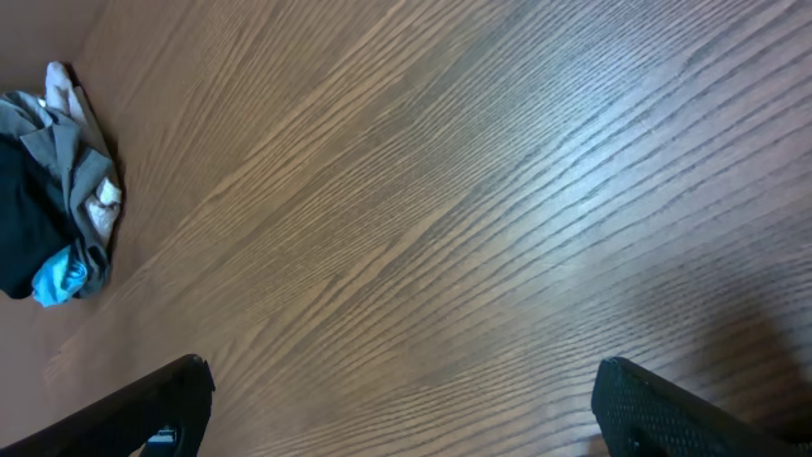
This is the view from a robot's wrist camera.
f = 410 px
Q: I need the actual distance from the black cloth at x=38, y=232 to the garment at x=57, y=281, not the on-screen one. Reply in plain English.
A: The distance separating the black cloth at x=38, y=232 and the garment at x=57, y=281 is roughly 78 millimeters.
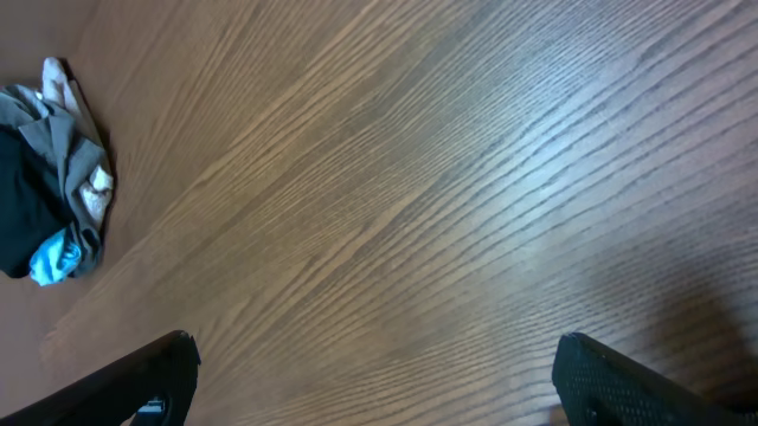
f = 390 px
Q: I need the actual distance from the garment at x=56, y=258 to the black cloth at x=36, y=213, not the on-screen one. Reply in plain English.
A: The distance separating the garment at x=56, y=258 and the black cloth at x=36, y=213 is roughly 80 millimeters.
